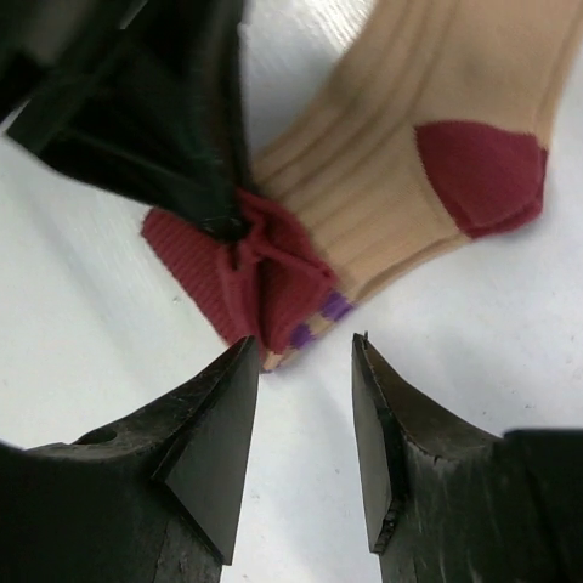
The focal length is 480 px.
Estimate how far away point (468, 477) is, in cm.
4.1
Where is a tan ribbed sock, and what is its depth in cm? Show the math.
Pixel: (413, 158)
Edges: (365, 27), (481, 235)
Apparent size = √((481 − 365)² + (235 − 27)²) = 238 px
True size ≈ 9.5 cm
Distance = focal length × true size ÷ apparent size = 480 × 9.5 ÷ 238 = 19.2 cm
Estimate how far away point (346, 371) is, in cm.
21.2
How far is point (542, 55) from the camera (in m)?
0.176
